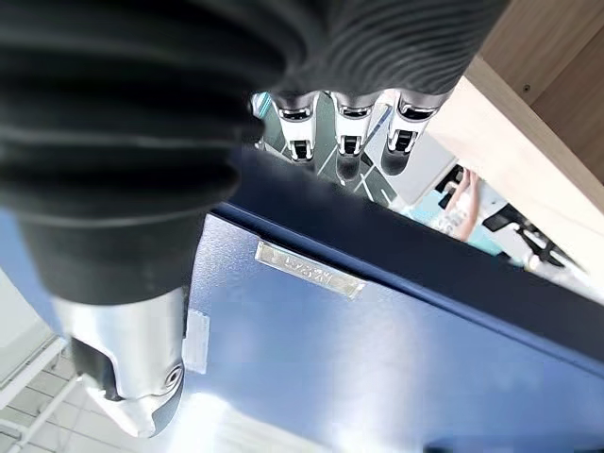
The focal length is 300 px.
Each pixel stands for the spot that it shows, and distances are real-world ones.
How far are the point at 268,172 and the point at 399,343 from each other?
8.8 cm

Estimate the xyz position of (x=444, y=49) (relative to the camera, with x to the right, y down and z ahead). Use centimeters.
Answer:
(3.7, -4.5, 7.1)

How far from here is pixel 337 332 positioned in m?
0.143

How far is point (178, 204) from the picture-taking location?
0.189ft

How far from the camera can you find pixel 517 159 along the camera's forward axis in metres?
0.337

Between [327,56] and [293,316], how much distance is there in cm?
11.3

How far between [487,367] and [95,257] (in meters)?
0.130

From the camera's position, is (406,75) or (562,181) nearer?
(406,75)

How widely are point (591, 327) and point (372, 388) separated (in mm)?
91

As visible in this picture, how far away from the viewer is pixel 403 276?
0.363 ft

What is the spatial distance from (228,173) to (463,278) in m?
0.094

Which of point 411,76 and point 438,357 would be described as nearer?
point 411,76

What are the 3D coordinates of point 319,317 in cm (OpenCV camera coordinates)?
(1.5, 3.6, 14.1)

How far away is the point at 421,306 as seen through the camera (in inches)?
4.36

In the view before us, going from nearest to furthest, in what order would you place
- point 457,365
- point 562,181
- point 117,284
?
1. point 117,284
2. point 457,365
3. point 562,181

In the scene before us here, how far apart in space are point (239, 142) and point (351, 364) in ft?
0.414

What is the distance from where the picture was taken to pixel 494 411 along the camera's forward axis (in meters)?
0.128

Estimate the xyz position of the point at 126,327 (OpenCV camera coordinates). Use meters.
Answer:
(-0.039, 0.021, 0.072)

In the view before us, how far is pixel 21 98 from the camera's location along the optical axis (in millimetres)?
52

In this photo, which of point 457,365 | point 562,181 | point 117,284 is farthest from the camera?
point 562,181

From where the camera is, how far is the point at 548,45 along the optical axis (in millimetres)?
497

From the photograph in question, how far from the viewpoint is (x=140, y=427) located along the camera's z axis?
0.086 metres

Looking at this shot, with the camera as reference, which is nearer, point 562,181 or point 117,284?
point 117,284
